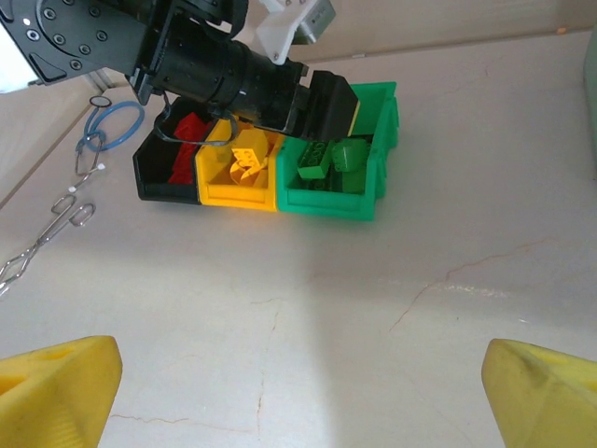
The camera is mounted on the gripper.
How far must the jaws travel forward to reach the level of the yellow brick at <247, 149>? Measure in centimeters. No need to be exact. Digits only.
39
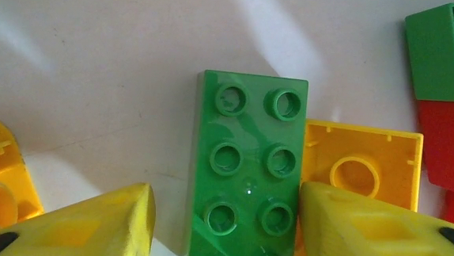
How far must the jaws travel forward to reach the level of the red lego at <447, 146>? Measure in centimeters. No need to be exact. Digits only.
2
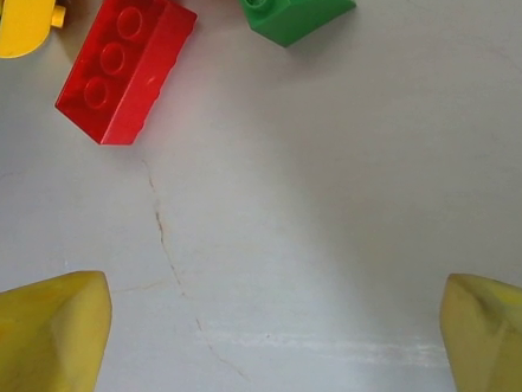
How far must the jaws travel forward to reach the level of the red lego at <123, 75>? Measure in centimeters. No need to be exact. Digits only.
11
